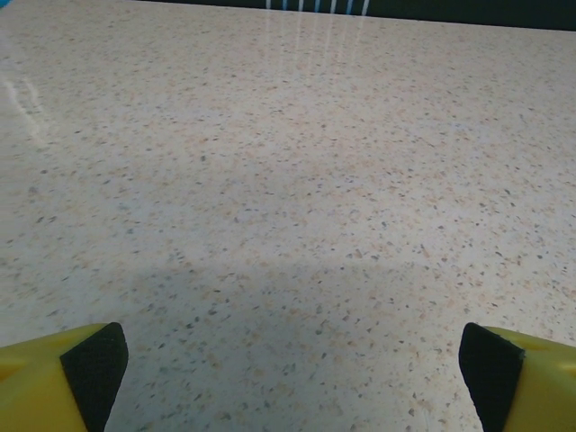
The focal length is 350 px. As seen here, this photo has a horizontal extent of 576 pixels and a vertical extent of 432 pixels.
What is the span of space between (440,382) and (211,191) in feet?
0.532

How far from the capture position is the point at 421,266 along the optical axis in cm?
19.9

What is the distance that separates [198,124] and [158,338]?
158mm

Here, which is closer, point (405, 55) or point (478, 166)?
point (478, 166)

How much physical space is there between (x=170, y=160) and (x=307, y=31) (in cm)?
22.5

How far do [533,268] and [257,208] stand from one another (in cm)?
16.7

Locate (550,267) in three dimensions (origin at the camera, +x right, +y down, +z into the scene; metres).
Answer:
(0.156, 0.031, 0.205)

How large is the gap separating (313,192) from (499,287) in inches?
4.74

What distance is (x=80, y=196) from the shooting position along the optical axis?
211mm

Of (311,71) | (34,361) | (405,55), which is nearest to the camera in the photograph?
(34,361)

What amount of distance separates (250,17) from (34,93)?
0.731 feet

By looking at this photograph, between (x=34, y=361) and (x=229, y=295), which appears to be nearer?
(x=34, y=361)

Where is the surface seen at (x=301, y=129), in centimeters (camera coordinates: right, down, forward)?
(1.0, -6.5, 26.5)

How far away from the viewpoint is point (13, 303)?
0.168 meters

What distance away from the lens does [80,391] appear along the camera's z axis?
7.9cm

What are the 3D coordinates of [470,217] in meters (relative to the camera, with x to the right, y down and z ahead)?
(0.118, 0.001, 0.225)

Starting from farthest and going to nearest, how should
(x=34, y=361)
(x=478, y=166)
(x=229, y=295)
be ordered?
(x=478, y=166) → (x=229, y=295) → (x=34, y=361)

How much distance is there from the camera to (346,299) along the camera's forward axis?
0.183 meters

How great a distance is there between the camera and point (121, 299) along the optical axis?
0.173m

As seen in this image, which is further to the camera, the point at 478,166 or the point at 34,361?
the point at 478,166

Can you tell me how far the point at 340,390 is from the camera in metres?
0.156

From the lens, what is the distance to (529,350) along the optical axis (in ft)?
0.242

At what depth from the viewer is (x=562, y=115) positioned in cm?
30.7
